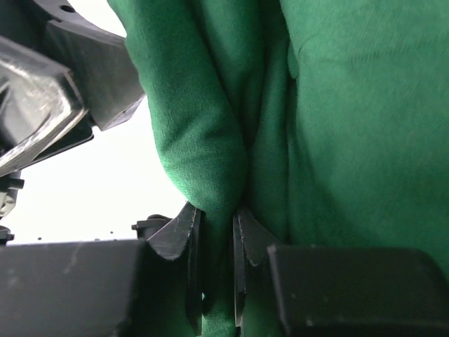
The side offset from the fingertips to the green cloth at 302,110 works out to 3 centimetres right.
